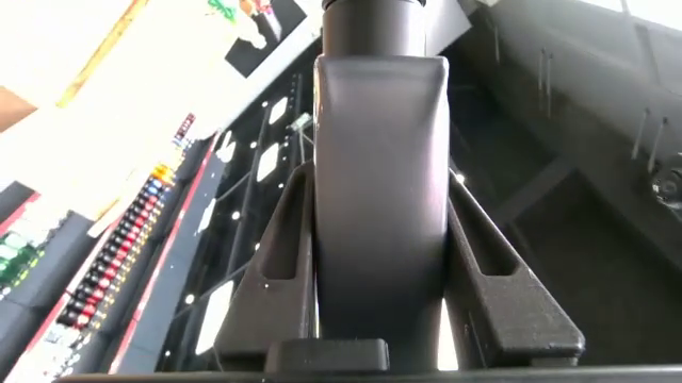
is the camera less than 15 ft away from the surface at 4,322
yes

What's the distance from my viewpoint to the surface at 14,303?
about 6.4 ft

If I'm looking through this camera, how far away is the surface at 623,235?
about 9.1 ft

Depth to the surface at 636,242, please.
about 8.8 ft

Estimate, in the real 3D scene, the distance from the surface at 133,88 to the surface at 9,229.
about 6.5 ft

